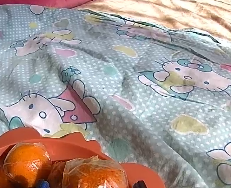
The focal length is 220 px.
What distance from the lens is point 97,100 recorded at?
0.204 meters

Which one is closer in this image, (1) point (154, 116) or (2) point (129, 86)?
(1) point (154, 116)

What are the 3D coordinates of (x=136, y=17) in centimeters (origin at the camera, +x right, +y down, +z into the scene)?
(4.6, -16.4, 44.2)

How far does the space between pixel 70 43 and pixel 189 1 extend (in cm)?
42.1

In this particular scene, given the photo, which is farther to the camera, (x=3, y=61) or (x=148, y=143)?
(x=3, y=61)

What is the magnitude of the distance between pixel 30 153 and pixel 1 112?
0.083m

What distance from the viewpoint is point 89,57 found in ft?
0.950

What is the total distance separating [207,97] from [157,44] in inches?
5.42

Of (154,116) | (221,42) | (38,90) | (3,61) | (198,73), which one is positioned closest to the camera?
(154,116)

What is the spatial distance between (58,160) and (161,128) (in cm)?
9.7

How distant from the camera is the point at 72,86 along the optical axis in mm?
229

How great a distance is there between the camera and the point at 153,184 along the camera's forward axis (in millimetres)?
142

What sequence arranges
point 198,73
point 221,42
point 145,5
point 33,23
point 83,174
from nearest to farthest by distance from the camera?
point 83,174 < point 198,73 < point 221,42 < point 33,23 < point 145,5

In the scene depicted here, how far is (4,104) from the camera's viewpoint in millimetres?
217

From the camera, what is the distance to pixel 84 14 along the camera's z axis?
1.369 ft

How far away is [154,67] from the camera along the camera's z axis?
0.282 meters

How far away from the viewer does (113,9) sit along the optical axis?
0.495 m

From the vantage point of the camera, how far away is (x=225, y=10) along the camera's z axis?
538mm

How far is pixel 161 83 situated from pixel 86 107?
100 mm

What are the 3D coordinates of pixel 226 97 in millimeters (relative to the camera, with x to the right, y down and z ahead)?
(132, -1, 234)

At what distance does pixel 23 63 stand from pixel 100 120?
164 mm

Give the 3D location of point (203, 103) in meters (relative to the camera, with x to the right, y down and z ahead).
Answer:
(0.097, 0.008, 0.224)

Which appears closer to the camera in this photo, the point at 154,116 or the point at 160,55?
the point at 154,116
